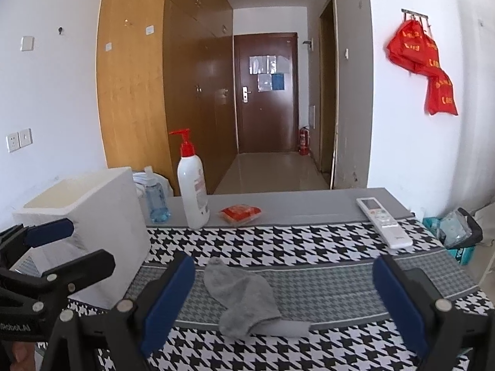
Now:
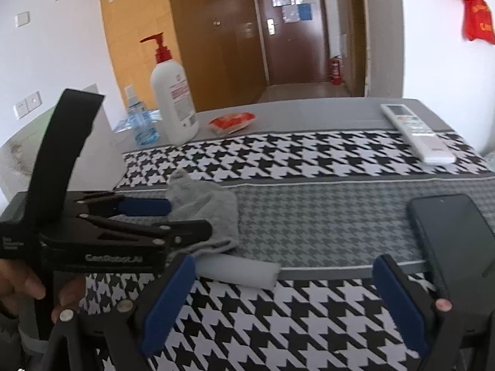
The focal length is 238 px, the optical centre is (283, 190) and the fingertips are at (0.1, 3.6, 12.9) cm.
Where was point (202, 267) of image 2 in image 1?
[258, 329]
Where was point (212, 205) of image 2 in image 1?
[253, 287]
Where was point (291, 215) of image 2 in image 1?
[306, 291]
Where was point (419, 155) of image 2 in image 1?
[387, 242]
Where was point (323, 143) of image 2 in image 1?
[317, 236]
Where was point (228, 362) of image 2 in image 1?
out of view
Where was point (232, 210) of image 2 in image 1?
[267, 290]
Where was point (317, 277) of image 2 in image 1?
[332, 327]
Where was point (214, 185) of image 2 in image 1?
[243, 269]
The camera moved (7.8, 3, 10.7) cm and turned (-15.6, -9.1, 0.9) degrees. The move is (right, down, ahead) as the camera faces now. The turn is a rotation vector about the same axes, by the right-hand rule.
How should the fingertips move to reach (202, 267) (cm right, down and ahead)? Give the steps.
In image 1: (258, 329)
Lens distortion: noticeable, but triangulation still works here
Corrected for the turn = (258, 329) rotated by (15.6, 9.1, -0.9) degrees = (298, 252)
Parallax in x = 298 - 202 = 96 px
Pixels from centre = 298 - 283 = 15 px
Depth = (focal length * move right - pixels from centre * move ahead) / parallax = (238 * 7.8 - 15 * 10.7) / 96 = (1856.4 - 160.5) / 96 = 1695.9 / 96 = 17.7 cm
Right of the camera: about -6.5 cm
Down from the camera: about 6.3 cm
From the fingertips = (right, down, depth) - fingertips = (-6.5, 6.3, 17.7) - (0.1, 3.6, 12.9) = (-6.6, 2.7, 4.8) cm
Would closing now pinch that exact spot? no
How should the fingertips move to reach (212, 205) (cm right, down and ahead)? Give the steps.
In image 1: (253, 287)
Lens distortion: small
Corrected for the turn = (253, 287) rotated by (15.6, 9.1, -0.9) degrees = (293, 217)
Parallax in x = 293 - 212 = 81 px
Pixels from centre = 293 - 283 = 10 px
Depth = (focal length * move right - pixels from centre * move ahead) / parallax = (238 * 7.8 - 10 * 10.7) / 81 = (1856.4 - 107) / 81 = 1749.4 / 81 = 21.6 cm
Right of the camera: about -6.6 cm
Down from the camera: about 1.5 cm
From the fingertips = (right, down, depth) - fingertips = (-6.6, 1.5, 21.6) - (0.1, 3.6, 12.9) = (-6.7, -2.1, 8.7) cm
Would closing now pinch that exact spot? no
